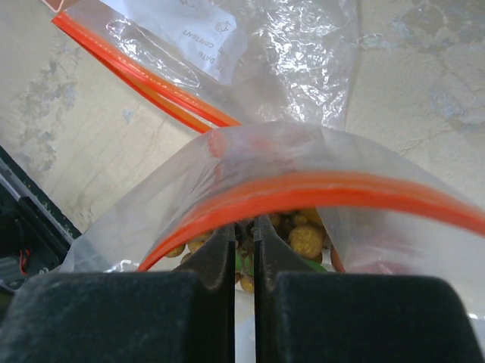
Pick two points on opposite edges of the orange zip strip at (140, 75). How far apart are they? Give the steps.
Real size ≈ 15.3 cm
Edges: (52, 20), (221, 126)
Size in pixels = sqrt((221 - 52)^2 + (126 - 20)^2) = 199 px
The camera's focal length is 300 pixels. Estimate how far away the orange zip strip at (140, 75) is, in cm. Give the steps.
Distance = focal length * real size / size in pixels = 300 * 15.3 / 199 = 23.1 cm
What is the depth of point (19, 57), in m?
0.439
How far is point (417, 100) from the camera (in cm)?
23.9
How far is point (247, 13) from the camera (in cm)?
29.1
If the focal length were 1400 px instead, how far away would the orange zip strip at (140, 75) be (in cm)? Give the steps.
Distance = focal length * real size / size in pixels = 1400 * 15.3 / 199 = 107.6 cm
